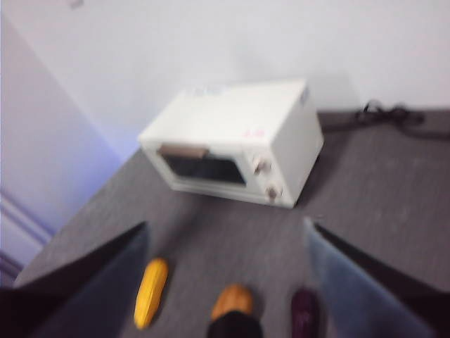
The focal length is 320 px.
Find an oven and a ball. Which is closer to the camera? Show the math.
Oven: pixel (236, 140), depth ≈ 58.0 cm
Ball: pixel (232, 301), depth ≈ 52.1 cm
Comparison: 52.1 < 58.0
Answer: ball
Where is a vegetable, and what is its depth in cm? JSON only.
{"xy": [151, 290], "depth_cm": 62.1}
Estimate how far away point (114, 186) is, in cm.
100.8
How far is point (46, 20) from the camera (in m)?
1.155
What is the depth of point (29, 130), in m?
1.396
